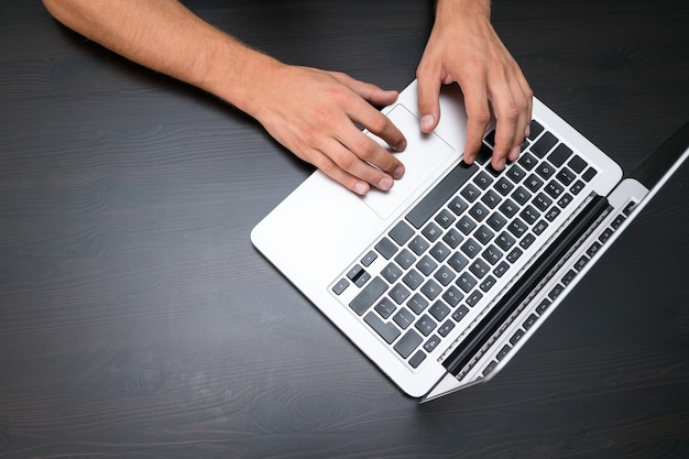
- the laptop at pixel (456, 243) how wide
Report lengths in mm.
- 300mm
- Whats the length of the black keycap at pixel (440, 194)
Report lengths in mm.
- 90mm
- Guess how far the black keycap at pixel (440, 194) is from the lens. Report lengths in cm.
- 96.9cm
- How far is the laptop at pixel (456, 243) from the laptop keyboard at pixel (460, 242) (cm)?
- 0.5cm
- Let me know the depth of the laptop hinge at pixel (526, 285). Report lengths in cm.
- 91.5cm
